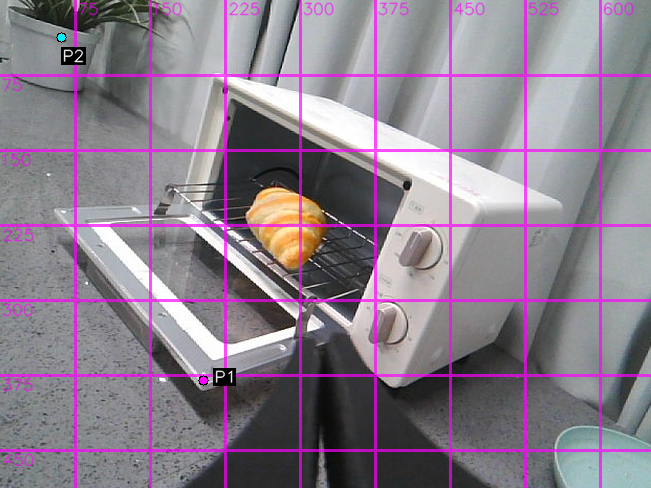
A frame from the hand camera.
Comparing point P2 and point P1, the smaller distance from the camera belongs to point P1.
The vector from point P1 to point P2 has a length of 942 millimetres.
